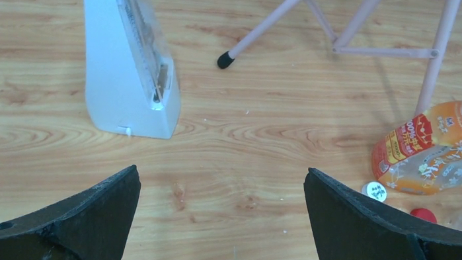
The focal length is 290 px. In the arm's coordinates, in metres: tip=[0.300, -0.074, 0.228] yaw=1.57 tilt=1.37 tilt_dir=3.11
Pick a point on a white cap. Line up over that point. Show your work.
White cap: at (376, 190)
Where the gripper would land: (199, 238)
Error right in the image ≈ 0.237 m
Error up in the image ≈ 0.066 m
Image right, in the arm's axes = (cos(yaw), sin(yaw)) = (cos(1.57), sin(1.57)) = (0.001, 1.000)
Image up, in the arm's axes = (-sin(yaw), cos(yaw)) = (-1.000, 0.001)
Move = error right * image right + error up * image up = 0.237 * (0.001, 1.000) + 0.066 * (-1.000, 0.001) = (-0.066, 0.237) m
Goal = tip + move = (0.300, -0.074) + (-0.066, 0.237) = (0.234, 0.163) m
Distance to move = sqrt((-0.066)^2 + 0.237^2) = 0.246 m
Lined up before moving (within 0.02 m)? 0.246 >= 0.02, so no
